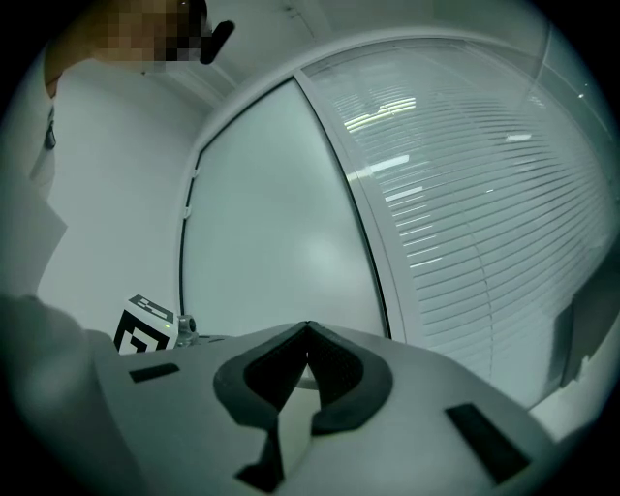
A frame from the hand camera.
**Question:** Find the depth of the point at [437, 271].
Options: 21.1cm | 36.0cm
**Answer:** 21.1cm

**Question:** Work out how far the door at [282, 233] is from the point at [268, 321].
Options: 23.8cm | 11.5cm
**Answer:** 23.8cm

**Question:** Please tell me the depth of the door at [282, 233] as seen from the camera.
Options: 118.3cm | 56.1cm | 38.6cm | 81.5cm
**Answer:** 38.6cm

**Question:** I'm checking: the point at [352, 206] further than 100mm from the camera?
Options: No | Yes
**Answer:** Yes

